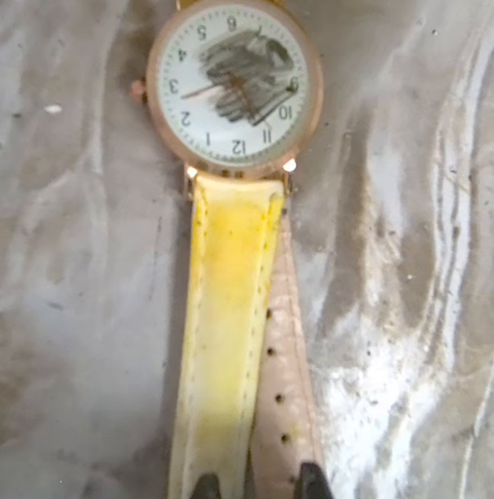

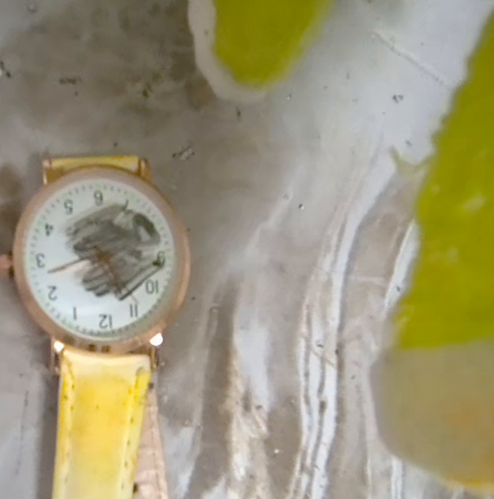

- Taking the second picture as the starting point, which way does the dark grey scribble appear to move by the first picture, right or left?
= right
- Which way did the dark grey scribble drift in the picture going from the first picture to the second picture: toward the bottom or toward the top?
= toward the bottom
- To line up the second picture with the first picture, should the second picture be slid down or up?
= up
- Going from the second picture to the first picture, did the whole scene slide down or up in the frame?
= up
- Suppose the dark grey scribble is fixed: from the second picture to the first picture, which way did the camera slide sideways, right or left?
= left
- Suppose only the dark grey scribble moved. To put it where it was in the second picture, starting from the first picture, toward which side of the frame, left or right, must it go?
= left
